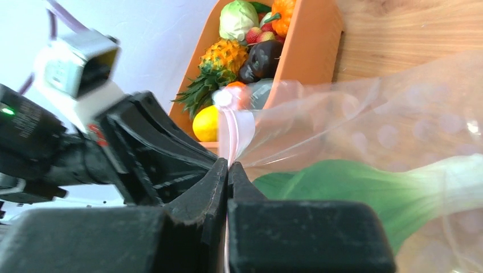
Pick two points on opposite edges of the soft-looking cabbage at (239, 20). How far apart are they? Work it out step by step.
Physical size ≈ 8.1 cm
Opposite edges: (220, 20), (258, 20)
Size in the image = 258 − 220 = 38 px
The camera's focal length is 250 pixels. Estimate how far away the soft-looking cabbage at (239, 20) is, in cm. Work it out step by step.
Depth = focal length × physical size ÷ size in the image = 250 × 8.1 ÷ 38 = 53.3 cm
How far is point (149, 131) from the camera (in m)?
0.20
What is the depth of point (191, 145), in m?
0.22
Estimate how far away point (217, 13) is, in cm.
56.1
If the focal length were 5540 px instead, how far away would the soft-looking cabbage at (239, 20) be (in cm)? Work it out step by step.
Depth = focal length × physical size ÷ size in the image = 5540 × 8.1 ÷ 38 = 1180.9 cm
